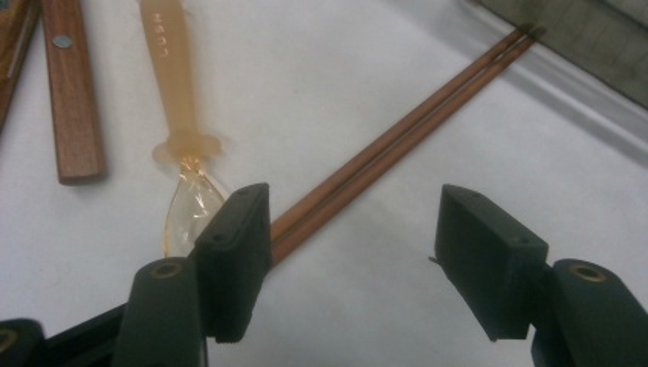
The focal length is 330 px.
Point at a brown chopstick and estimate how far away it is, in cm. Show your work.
Position in the image: (304, 217)
Edge pixels: (388, 132), (405, 153)
Size in the image = √((405 - 388)² + (153 - 132)²) = 27 px
True size ≈ 1.2 cm
Depth = focal length · true size / size in the image = 330 · 1.2 / 27 = 14.7 cm
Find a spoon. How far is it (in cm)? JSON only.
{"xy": [190, 146], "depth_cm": 13.5}
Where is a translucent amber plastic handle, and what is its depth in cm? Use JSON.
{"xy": [170, 29], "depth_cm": 13.9}
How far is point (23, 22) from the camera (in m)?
0.14
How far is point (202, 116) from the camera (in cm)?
14.9
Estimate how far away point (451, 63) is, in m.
0.16
